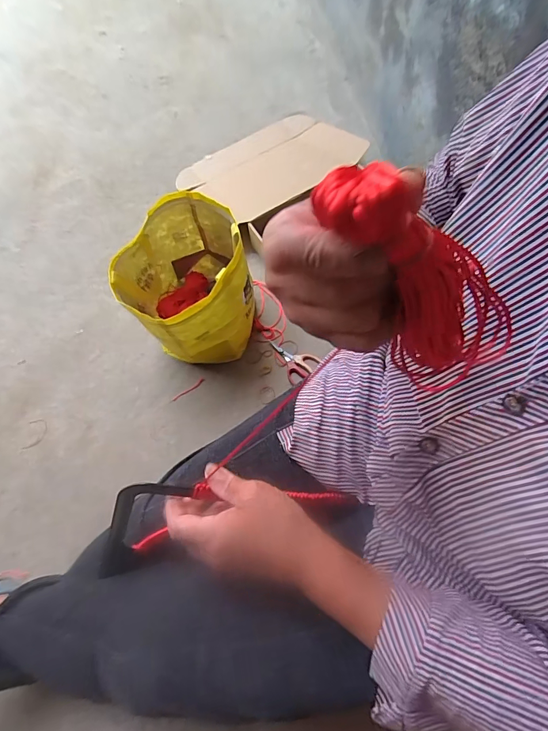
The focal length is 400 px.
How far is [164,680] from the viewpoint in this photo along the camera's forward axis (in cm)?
34.9

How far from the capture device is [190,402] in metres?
0.859

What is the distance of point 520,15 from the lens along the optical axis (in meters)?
0.546

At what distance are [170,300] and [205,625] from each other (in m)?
0.687

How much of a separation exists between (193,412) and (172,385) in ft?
0.265

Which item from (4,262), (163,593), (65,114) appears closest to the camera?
(163,593)

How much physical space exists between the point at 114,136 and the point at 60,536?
100.5cm

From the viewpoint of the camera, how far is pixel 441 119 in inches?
30.20

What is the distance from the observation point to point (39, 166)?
1.111m

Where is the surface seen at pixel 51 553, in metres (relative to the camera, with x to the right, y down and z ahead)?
(-0.416, 0.351, 0.748)

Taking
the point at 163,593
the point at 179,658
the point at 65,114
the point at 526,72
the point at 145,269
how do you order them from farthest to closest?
the point at 65,114 → the point at 145,269 → the point at 163,593 → the point at 179,658 → the point at 526,72

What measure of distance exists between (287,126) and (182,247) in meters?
0.526

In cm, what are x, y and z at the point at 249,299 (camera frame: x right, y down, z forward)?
(-4.9, -13.3, 80.6)

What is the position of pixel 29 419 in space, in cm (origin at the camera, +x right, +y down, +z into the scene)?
(-52.3, 11.5, 85.5)

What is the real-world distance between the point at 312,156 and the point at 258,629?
3.540 ft

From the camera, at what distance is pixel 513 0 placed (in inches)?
21.62

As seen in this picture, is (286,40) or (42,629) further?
(286,40)

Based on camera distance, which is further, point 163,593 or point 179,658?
point 163,593

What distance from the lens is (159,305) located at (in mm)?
917

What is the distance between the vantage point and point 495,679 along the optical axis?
0.272m

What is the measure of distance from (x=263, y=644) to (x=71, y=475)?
0.588 m

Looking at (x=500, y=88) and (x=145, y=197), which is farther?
(x=145, y=197)

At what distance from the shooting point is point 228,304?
73.6cm
